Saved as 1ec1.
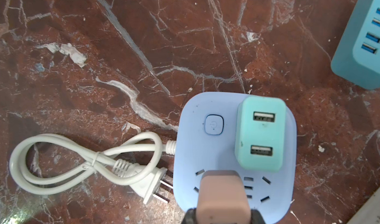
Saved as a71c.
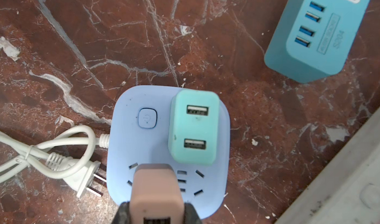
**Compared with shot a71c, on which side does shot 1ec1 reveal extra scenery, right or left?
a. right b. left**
b

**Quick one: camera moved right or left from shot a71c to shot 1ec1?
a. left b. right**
a

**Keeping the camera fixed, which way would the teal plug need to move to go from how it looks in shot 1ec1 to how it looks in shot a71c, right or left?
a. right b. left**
b

